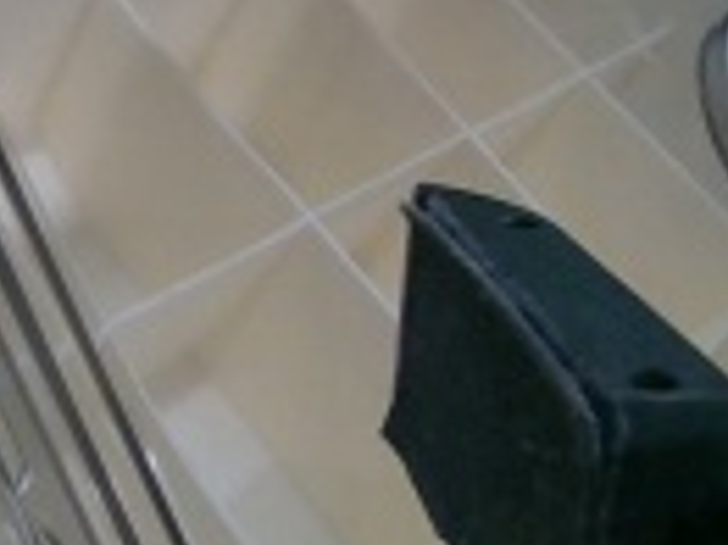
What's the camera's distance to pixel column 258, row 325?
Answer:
Estimated at 23.5cm.
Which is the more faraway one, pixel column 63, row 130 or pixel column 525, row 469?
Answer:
Pixel column 63, row 130 is the farther one.
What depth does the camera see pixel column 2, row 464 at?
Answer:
Approximately 8.1cm.
